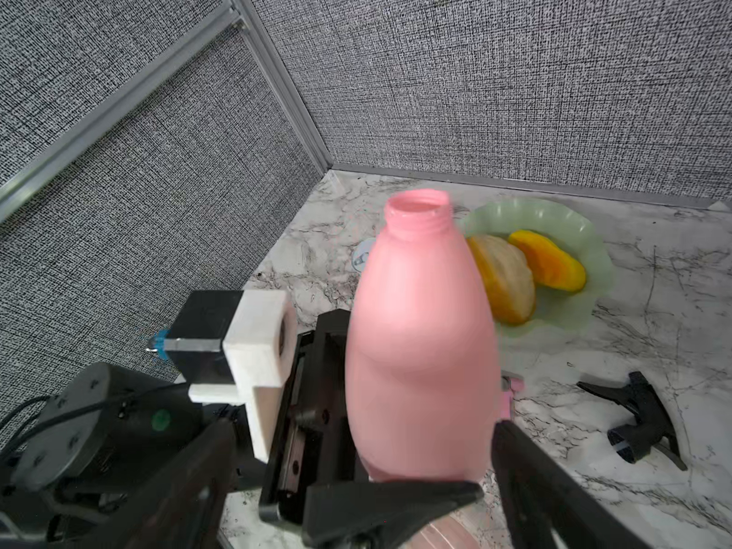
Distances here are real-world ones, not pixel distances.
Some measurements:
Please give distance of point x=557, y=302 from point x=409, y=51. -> About 455 mm.
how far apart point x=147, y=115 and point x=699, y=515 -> About 937 mm.
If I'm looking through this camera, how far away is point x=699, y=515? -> About 309 mm.
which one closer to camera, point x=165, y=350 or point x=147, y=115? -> Point x=165, y=350.
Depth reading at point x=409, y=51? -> About 531 mm.
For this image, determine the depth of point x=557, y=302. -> About 425 mm.
